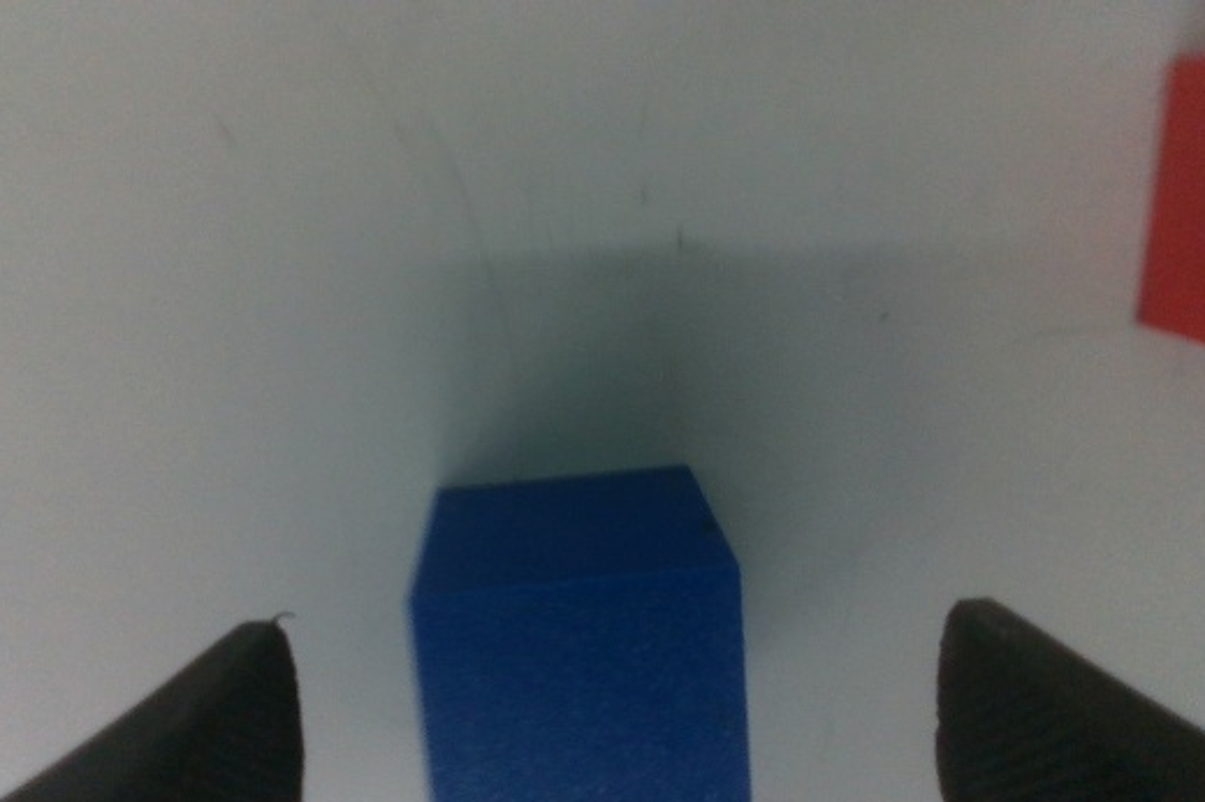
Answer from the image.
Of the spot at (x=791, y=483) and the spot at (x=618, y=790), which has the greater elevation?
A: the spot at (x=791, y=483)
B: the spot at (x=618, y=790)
B
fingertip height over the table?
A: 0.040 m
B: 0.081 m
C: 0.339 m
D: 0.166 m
B
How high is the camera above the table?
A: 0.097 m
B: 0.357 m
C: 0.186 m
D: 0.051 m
C
